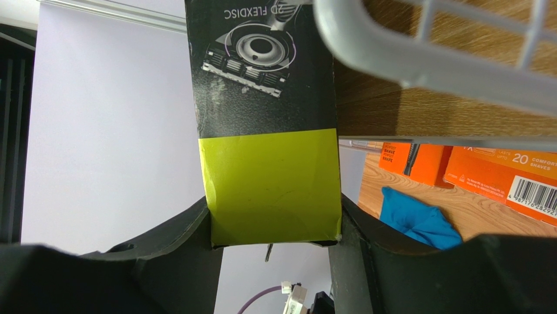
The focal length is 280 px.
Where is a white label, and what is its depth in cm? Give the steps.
Pixel: (532, 193)
Endpoints: (531, 208), (540, 182)
Apparent size = √((540 − 531)² + (208 − 182)²) = 28 px
Actual size ≈ 1.8 cm
Distance = focal length × actual size / apparent size = 280 × 1.8 / 28 = 18.0 cm
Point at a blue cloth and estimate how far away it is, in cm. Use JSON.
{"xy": [416, 218], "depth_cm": 62.2}
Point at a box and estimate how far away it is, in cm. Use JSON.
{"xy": [511, 175], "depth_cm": 19.9}
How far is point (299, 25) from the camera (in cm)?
10.0
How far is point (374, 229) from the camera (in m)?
0.084
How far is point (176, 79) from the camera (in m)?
0.769
